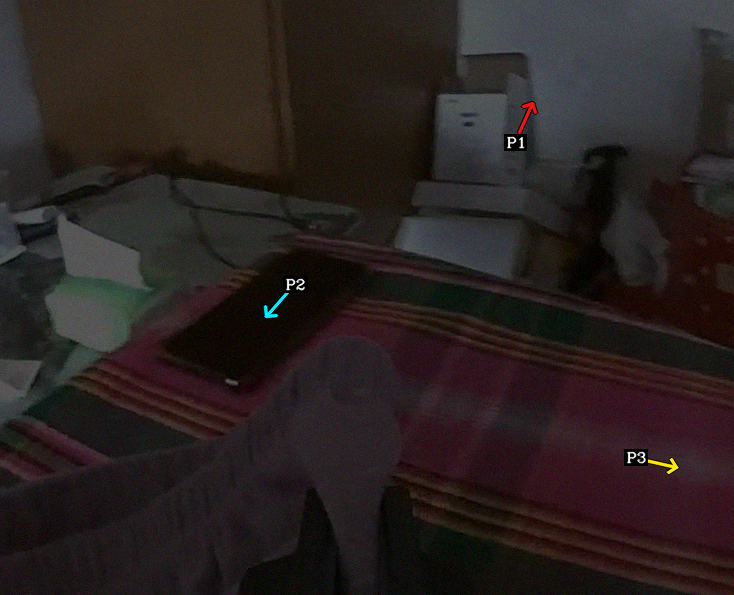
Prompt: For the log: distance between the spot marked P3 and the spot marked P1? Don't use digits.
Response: One hundred fourteen centimetres

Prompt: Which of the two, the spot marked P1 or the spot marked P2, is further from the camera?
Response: The spot marked P1

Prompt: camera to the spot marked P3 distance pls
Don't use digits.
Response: Thirty-four centimetres

